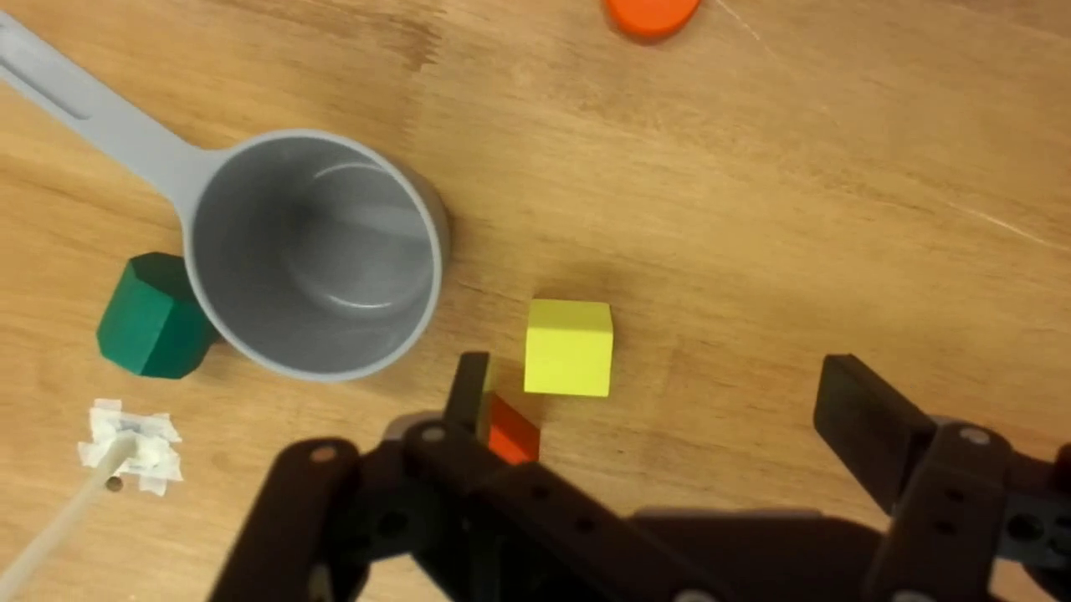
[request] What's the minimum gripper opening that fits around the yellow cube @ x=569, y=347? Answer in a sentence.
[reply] A grasp on the yellow cube @ x=569, y=347 requires a jaw opening of about 3.5 centimeters.
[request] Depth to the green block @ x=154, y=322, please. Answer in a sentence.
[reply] Seen from the camera, the green block @ x=154, y=322 lies at a depth of 23.4 centimeters.
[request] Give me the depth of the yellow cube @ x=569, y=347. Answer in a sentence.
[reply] The yellow cube @ x=569, y=347 has a depth from the camera of 23.9 centimeters.
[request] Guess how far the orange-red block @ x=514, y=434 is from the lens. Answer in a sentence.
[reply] In camera coordinates, the orange-red block @ x=514, y=434 has a depth of 25.8 centimeters.
